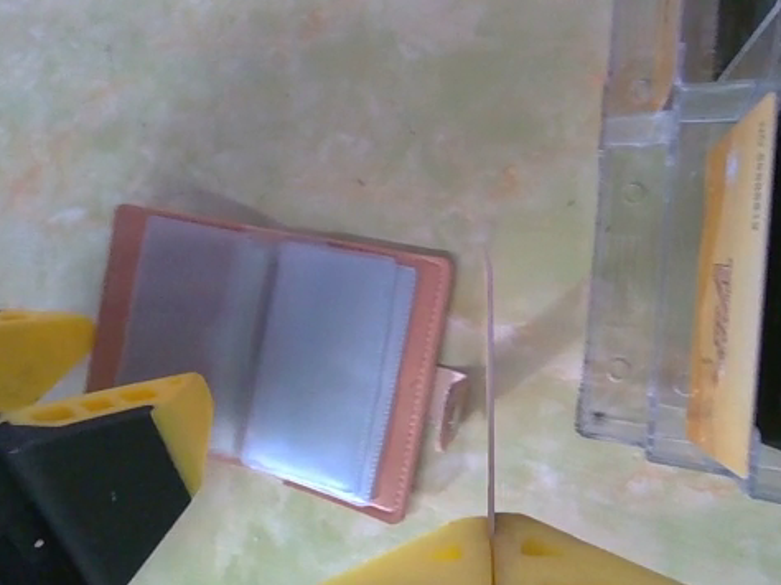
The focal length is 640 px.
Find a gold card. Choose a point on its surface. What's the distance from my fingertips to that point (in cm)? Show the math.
Where the fingertips would meet: pixel (491, 547), depth ≈ 9.3 cm
Gold card: pixel (740, 163), depth ≈ 15.9 cm
Forward = object depth − fingertip depth = 15.9 − 9.3 = 6.6 cm
Right of the fingertips ≈ 6.3 cm
Down from the fingertips ≈ -6.9 cm
Straight-line distance = √(forward² + right² + down²) = √(6.6² + 6.3² + (-6.9)²) = 11.4 cm
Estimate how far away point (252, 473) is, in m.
0.282
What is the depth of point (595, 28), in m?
0.235
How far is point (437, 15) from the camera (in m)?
0.261
